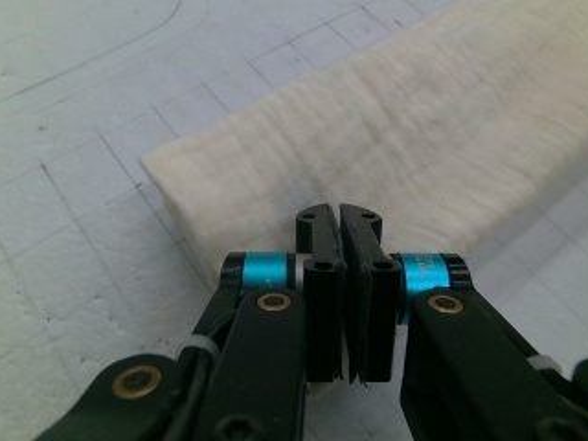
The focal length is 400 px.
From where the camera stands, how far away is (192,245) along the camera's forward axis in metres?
0.116

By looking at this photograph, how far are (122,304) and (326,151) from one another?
0.076 m

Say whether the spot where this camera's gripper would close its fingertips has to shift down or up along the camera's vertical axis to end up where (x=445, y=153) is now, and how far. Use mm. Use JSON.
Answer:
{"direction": "up", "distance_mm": 30}

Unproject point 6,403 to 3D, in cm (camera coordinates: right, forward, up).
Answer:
(-6.9, 9.5, -4.4)

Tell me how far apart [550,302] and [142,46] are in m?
0.164

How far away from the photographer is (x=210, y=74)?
0.146 m

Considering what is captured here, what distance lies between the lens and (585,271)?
123mm

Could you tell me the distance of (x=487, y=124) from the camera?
142 mm

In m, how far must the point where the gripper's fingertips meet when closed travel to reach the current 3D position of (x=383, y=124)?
0.050

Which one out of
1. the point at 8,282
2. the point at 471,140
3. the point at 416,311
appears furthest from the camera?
the point at 471,140

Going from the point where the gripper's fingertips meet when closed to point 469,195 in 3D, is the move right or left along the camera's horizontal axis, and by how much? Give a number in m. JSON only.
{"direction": "right", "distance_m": 0.043}

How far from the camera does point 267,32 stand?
0.158m

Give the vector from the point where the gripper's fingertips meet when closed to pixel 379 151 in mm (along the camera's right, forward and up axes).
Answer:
(18, 19, 30)

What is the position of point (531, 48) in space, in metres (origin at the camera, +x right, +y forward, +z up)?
(0.097, 0.161, 0.070)

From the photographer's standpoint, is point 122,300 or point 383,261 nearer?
point 383,261

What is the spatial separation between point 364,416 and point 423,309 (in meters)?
0.046

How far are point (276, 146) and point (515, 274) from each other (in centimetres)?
8.4

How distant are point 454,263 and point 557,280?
0.063 meters

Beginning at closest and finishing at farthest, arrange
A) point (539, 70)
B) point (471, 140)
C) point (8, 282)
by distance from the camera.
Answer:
1. point (8, 282)
2. point (471, 140)
3. point (539, 70)

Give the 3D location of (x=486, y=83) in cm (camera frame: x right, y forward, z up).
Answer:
(7.3, 15.0, 5.2)

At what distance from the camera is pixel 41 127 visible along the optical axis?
0.428ft

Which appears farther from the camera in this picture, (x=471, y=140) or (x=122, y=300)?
(x=471, y=140)

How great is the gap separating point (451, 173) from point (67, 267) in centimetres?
11.5

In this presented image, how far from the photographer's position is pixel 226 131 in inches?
5.18

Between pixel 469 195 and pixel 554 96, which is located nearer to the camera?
pixel 469 195

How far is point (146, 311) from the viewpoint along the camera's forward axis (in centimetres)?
10.7

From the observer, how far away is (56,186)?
121 mm
